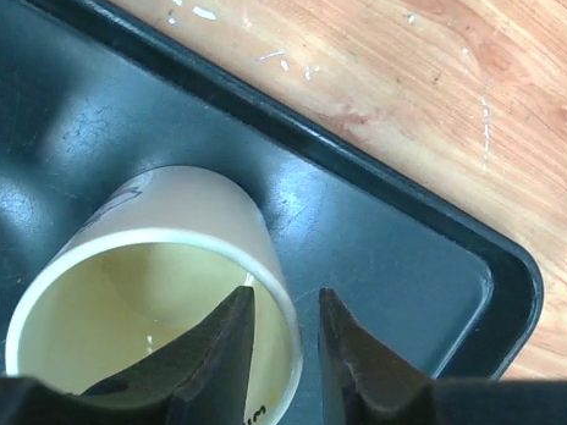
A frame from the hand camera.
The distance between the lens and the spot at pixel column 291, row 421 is 10 inches.
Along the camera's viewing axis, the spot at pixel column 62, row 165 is 8 inches out.
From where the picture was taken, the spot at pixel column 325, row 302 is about 5 inches away.
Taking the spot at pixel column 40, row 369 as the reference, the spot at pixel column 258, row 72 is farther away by 3 inches.
